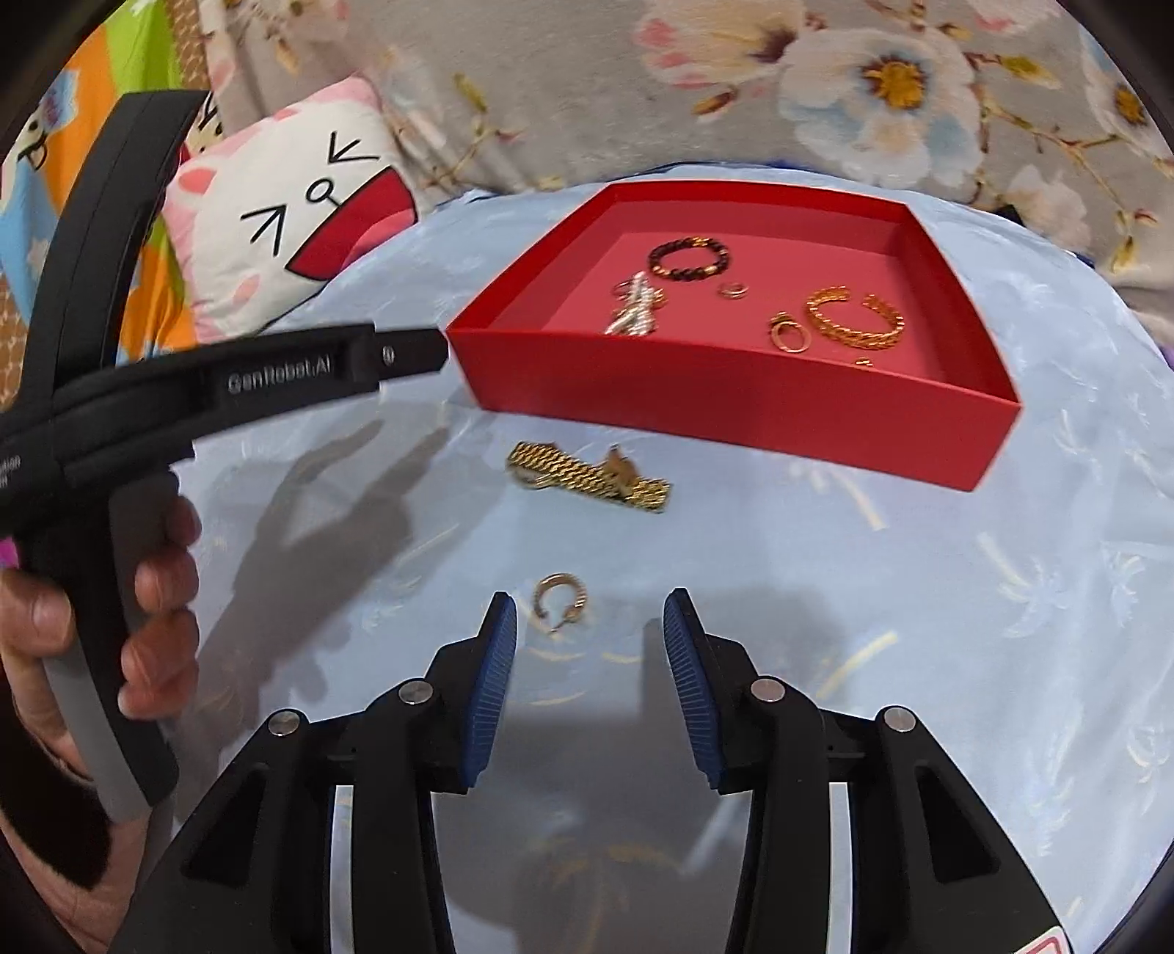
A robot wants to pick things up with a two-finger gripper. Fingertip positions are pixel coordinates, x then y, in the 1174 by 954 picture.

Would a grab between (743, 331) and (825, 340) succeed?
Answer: No

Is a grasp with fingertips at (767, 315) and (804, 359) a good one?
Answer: Yes

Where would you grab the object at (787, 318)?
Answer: [[763, 309], [819, 366]]

